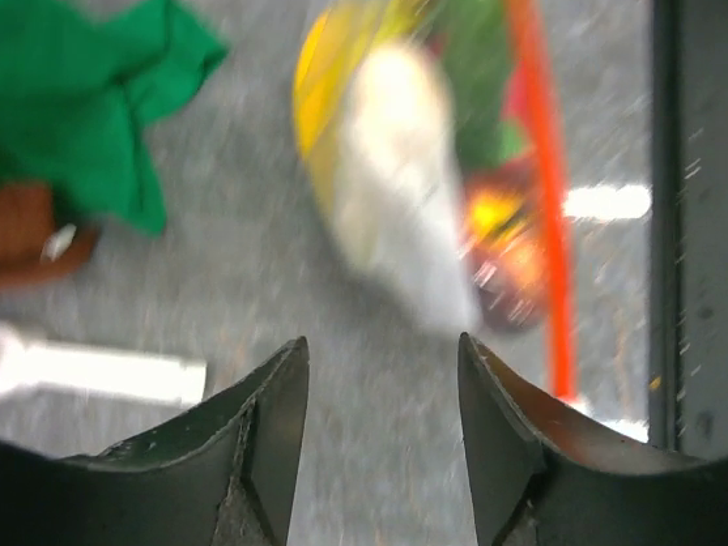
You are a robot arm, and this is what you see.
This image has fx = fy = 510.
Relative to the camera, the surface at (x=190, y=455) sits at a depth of 2.7 inches.
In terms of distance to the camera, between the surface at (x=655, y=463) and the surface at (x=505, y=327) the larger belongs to the surface at (x=505, y=327).
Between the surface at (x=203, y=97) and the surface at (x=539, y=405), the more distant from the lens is the surface at (x=203, y=97).
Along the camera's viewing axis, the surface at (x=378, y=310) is 14.9 inches out.
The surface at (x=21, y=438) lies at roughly 17.7 inches from the camera.
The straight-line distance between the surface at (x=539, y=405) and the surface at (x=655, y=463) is 1.2 inches.
